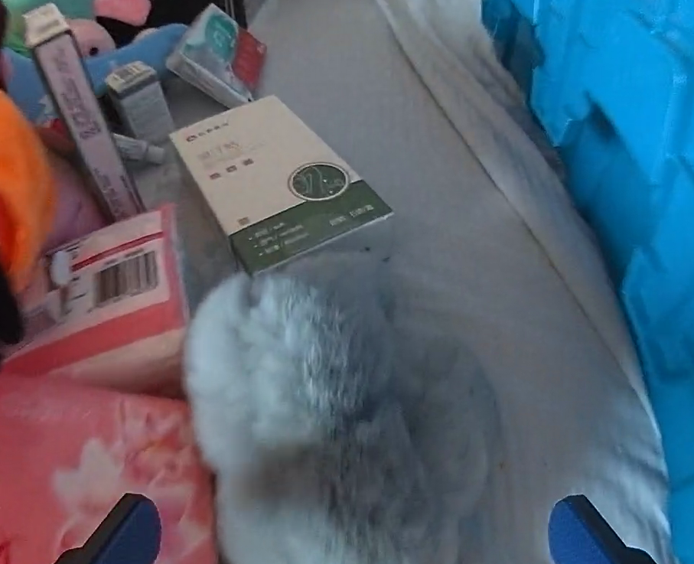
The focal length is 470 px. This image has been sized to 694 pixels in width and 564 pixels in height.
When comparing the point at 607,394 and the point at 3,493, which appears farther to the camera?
the point at 607,394

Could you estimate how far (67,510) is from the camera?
0.11m

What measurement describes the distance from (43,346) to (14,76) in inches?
8.61

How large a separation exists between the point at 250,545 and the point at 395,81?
0.35 m

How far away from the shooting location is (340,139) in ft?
1.01

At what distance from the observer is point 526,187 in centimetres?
27.7

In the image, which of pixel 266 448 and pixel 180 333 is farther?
pixel 180 333

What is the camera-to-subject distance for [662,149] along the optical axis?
10.9 cm

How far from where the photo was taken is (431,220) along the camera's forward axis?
262 mm

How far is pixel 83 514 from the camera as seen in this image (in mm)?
113

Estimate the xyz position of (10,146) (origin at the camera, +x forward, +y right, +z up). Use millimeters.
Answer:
(115, -103, 47)

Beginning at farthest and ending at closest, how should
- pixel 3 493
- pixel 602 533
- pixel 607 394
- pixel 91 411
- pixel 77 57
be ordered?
pixel 607 394
pixel 77 57
pixel 91 411
pixel 3 493
pixel 602 533

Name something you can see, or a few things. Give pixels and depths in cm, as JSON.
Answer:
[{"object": "grey furry toy", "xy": [333, 450], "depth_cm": 11.0}]

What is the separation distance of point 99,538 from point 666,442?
8.33 inches

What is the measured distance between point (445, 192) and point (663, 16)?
7.24 inches

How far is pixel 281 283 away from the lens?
135 mm

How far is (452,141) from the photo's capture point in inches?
12.09

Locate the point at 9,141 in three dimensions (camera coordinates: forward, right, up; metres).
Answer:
(0.116, -0.104, 0.049)
